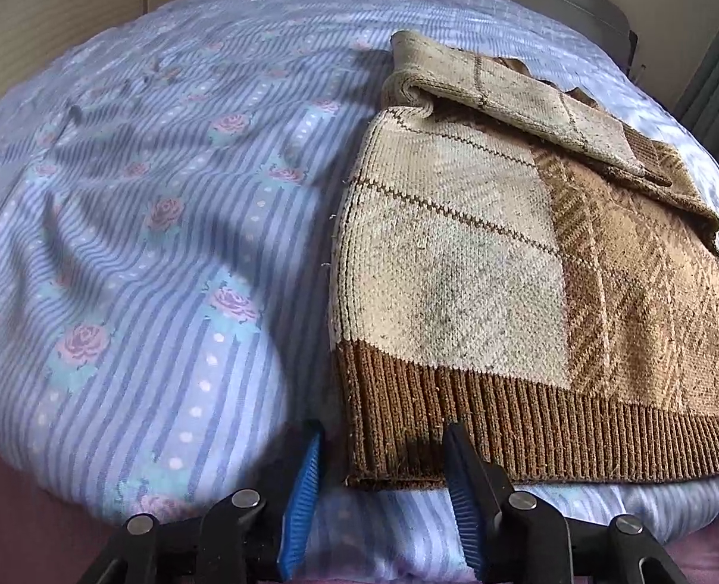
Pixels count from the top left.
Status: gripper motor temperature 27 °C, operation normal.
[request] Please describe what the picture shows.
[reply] A brown and cream knitted garment lies partly folded on a bed with striped, floral bedding, in front of the two open jaws of a gripper.
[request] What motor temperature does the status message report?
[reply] The reported gripper motor temperature is 27 °C.
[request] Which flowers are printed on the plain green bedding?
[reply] Roses, but the bedding is striped blue.
[request] What's the depth of the sweater at (537,269) in this frame (inches)? No need to be exact. Write numbers in words.
[reply] seven inches
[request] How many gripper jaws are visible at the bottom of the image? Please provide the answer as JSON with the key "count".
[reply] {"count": 2}
